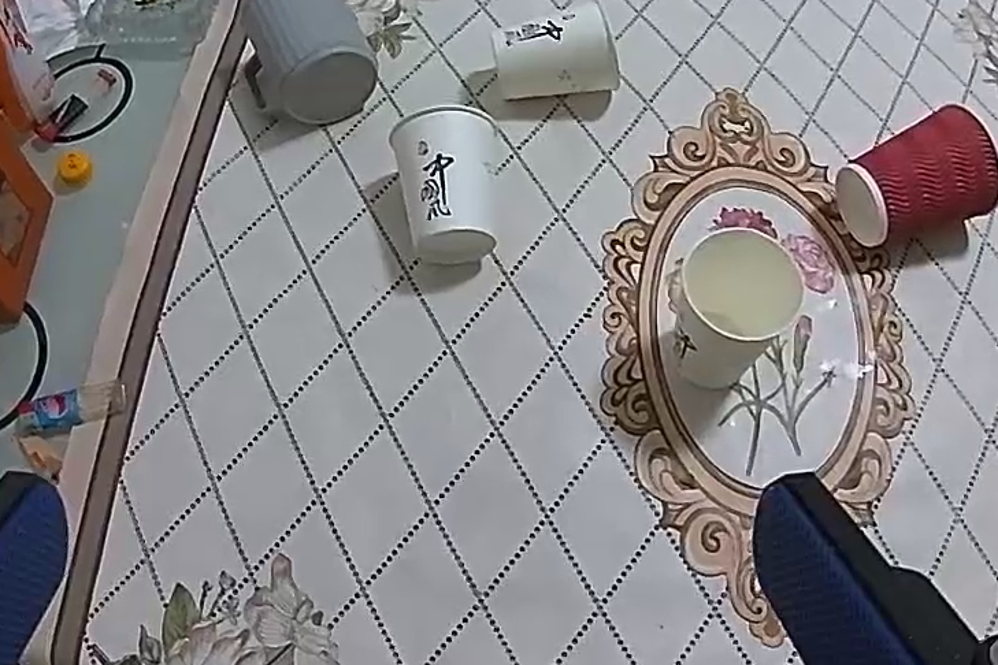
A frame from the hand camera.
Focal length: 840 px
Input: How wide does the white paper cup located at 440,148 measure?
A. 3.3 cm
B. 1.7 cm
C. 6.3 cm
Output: C
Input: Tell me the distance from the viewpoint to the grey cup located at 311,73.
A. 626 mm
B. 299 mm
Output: A
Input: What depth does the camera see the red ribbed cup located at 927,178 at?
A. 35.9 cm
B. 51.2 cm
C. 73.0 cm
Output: B
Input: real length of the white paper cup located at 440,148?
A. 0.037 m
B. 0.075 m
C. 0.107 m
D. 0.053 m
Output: C
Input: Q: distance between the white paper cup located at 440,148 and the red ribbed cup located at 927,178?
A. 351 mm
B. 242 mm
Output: A
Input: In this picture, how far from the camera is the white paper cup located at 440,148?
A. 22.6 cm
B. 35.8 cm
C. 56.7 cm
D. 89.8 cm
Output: C
